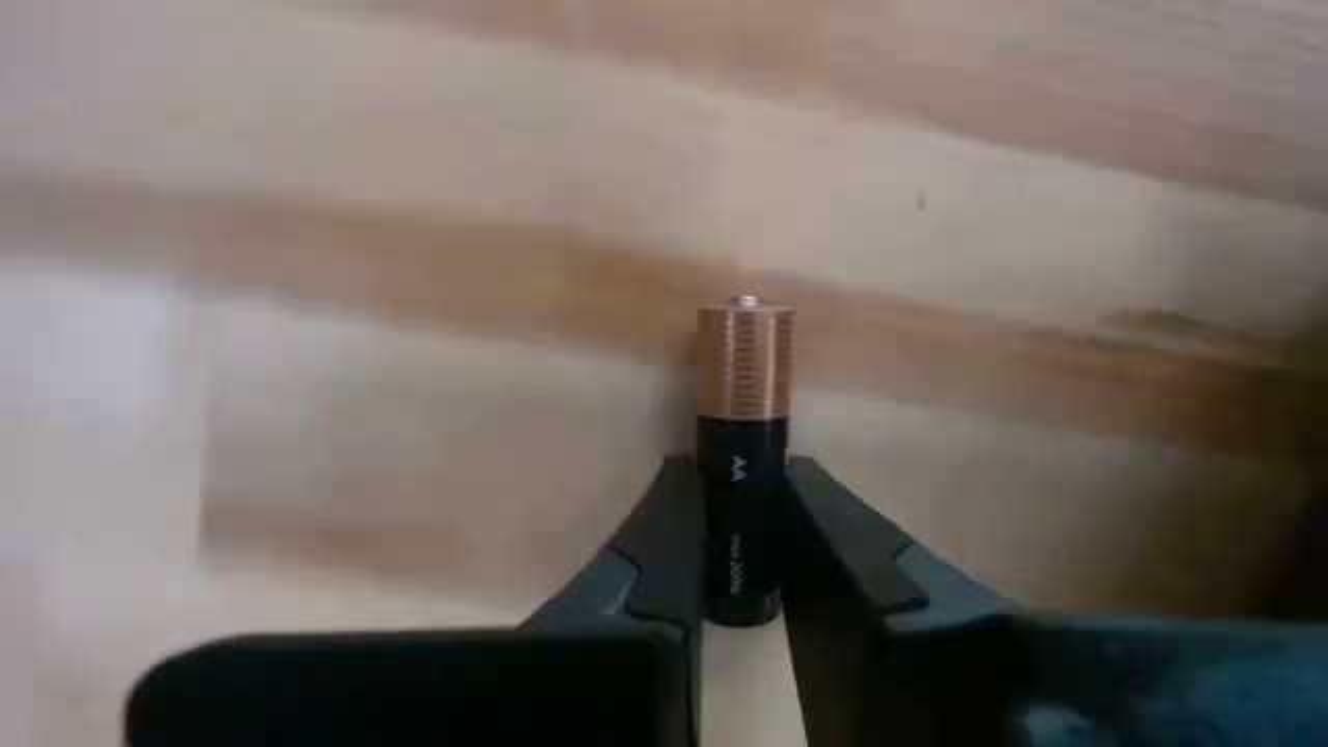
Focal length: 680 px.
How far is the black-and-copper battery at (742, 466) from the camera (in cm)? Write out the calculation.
True size ≈ 5.0 cm
Opposite edges: (740, 625), (745, 298)
Size in pixels = √((745 − 740)² + (625 − 298)²) = 327 px
Distance = focal length × true size / size in pixels = 680 × 5.0 / 327 = 10.4 cm
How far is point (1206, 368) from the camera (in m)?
0.119
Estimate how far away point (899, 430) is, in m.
0.115
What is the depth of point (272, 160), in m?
0.099
